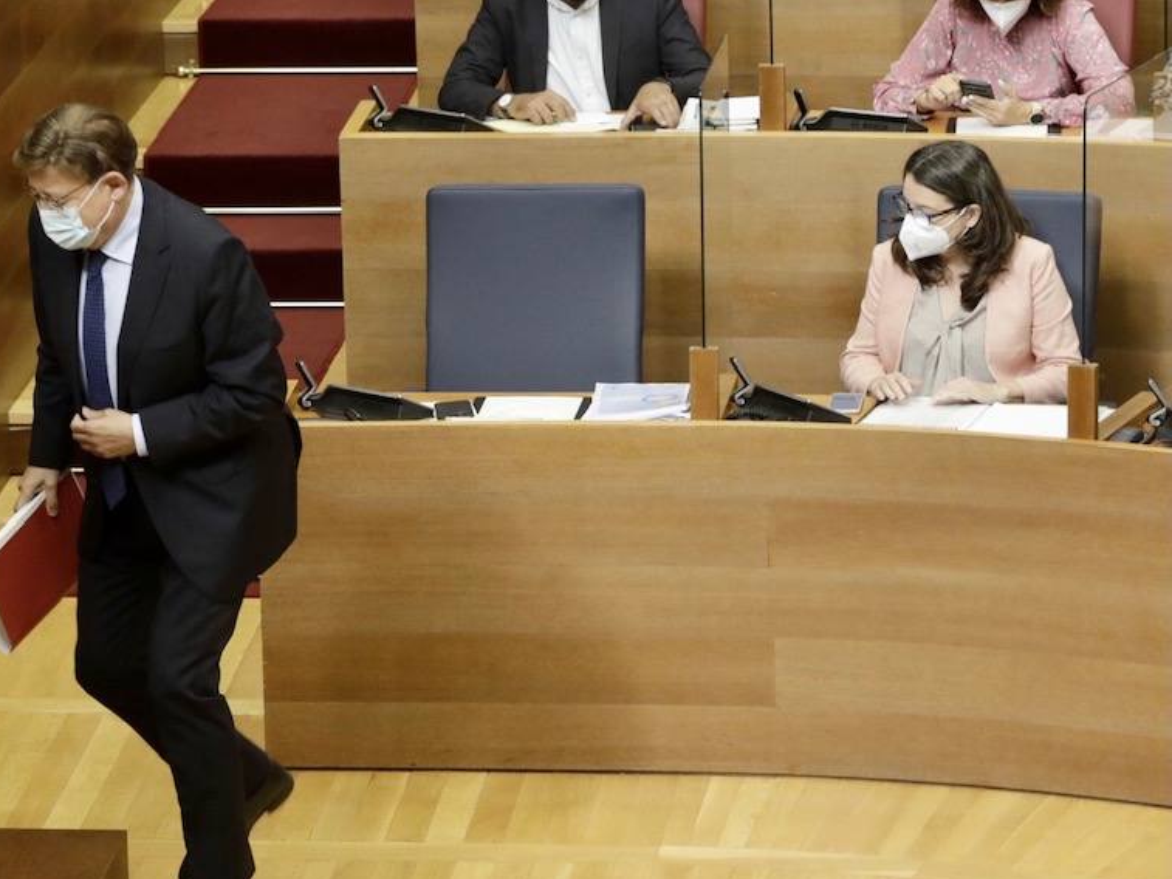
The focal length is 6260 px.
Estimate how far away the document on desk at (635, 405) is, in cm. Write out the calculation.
Edge pixels: (589, 402), (689, 402)
True size ≈ 13.9 cm
Size in pixels = 689 − 589 = 100 px
Depth = focal length × true size / size in pixels = 6260 × 13.9 / 100 = 870.1 cm
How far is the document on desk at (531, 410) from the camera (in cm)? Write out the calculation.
Edge pixels: (477, 409), (583, 409)
True size ≈ 14.7 cm
Size in pixels = 583 − 477 = 106 px
Depth = focal length × true size / size in pixels = 6260 × 14.7 / 106 = 868.1 cm
